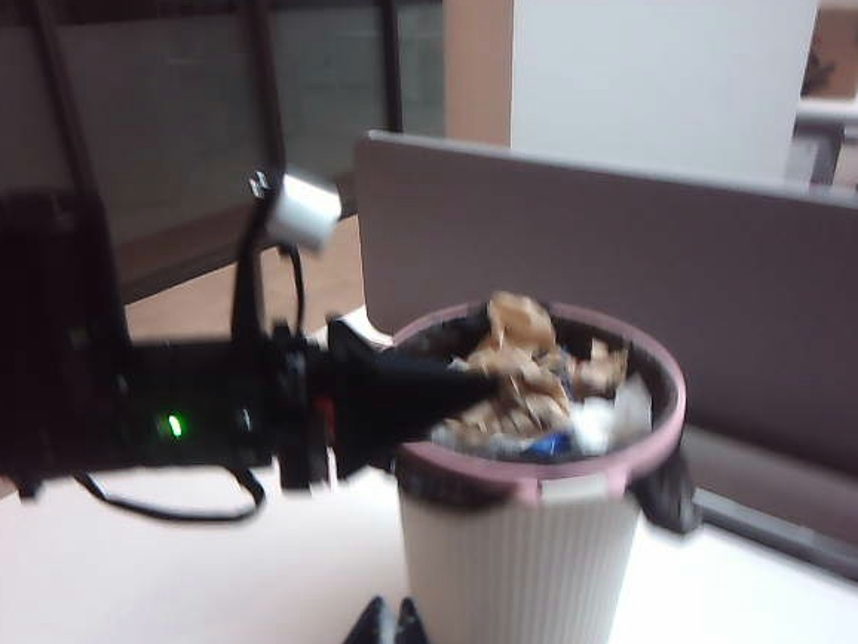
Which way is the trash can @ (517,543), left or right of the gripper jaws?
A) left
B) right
B

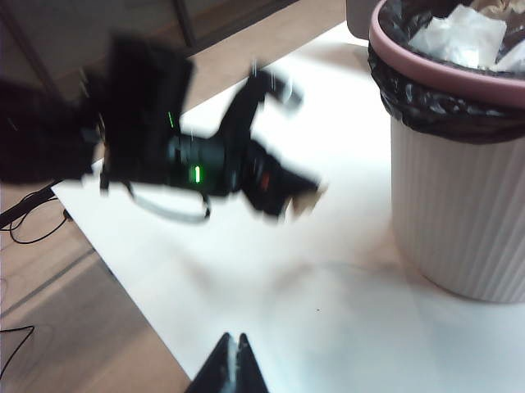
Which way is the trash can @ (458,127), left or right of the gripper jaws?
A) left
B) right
B

